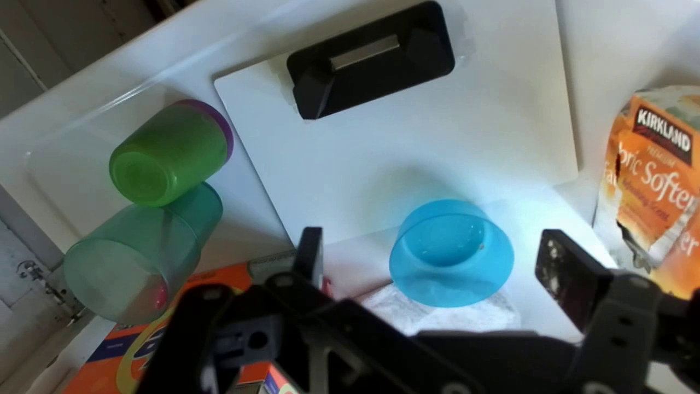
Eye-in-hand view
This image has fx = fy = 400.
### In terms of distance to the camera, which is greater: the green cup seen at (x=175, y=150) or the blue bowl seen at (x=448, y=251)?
That's the blue bowl.

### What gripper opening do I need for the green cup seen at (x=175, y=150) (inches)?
Close to 2.6 inches.

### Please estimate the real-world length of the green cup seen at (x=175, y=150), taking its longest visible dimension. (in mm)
around 117 millimetres

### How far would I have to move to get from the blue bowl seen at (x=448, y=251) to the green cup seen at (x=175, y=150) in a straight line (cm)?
Roughly 28.9 centimetres in a straight line.

